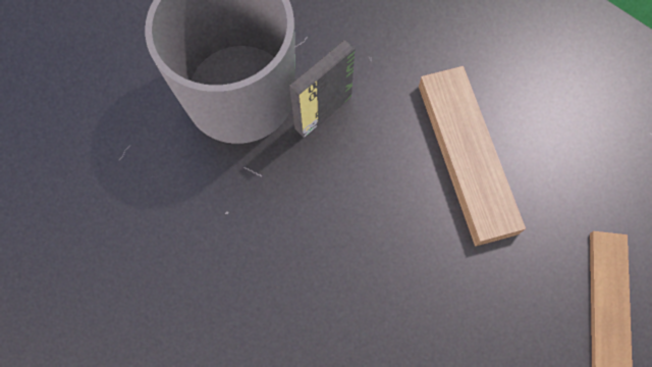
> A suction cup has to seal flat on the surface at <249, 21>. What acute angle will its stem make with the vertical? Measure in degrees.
87°
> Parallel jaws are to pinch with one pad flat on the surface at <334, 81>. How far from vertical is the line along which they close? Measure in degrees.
90°
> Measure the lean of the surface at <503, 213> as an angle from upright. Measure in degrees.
90°
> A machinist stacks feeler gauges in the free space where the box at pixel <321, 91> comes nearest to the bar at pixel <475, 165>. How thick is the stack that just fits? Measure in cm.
4.9 cm
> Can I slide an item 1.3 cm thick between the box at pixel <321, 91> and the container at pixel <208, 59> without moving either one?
no
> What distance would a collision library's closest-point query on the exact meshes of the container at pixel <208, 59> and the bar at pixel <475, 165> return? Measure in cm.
8.8 cm
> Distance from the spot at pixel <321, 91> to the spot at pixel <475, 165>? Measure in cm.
11.4 cm
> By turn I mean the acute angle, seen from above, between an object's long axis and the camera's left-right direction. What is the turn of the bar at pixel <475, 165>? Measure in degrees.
75°
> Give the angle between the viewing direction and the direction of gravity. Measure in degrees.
19°
